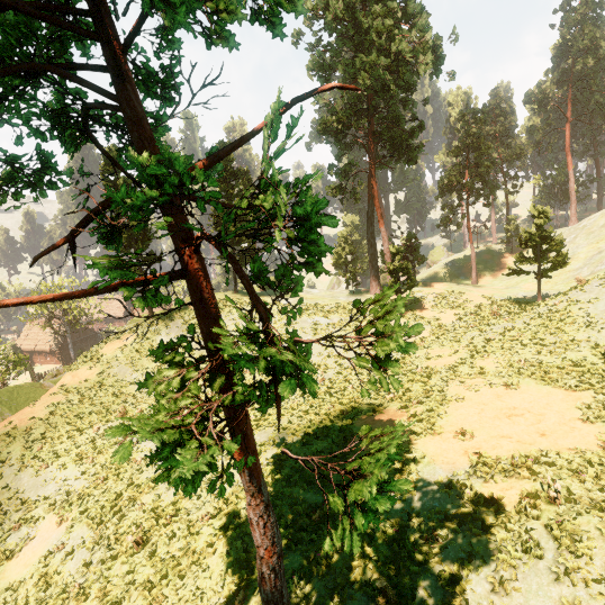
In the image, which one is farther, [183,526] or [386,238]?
[386,238]

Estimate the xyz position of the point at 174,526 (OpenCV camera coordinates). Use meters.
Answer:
(-4.94, 8.72, 14.73)

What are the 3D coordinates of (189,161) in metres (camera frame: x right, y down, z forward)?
(-2.45, -3.10, 7.84)

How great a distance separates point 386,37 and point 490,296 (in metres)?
26.8

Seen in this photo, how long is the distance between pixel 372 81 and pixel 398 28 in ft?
24.2

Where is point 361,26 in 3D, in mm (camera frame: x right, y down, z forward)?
(5583, -25906, 32278)

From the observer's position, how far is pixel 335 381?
24.1m

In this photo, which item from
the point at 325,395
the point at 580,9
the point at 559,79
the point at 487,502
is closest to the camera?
the point at 487,502

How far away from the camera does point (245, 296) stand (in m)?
40.5

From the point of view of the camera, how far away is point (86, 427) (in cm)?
2362

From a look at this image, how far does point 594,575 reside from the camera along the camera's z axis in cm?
817

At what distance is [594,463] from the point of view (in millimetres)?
11358

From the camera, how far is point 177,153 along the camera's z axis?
3788 mm

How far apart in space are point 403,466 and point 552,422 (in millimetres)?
6210

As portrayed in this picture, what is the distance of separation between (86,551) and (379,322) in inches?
729

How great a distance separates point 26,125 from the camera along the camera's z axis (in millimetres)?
6432

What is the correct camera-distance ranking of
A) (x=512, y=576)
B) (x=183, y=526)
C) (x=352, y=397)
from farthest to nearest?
(x=352, y=397) > (x=183, y=526) > (x=512, y=576)

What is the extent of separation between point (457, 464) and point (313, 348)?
17.5 metres

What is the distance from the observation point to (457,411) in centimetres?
1616

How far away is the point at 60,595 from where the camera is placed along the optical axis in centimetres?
1437

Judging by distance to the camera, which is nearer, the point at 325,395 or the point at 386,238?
the point at 325,395

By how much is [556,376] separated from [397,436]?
17.7 m

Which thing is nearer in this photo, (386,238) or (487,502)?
(487,502)
